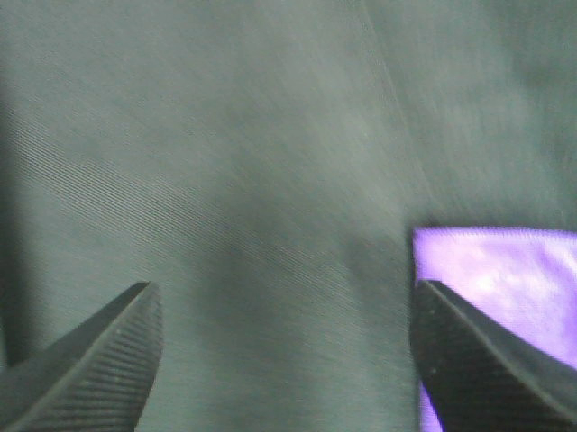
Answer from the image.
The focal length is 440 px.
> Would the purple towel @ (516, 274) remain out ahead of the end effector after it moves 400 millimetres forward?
no
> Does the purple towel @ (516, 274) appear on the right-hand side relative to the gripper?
yes
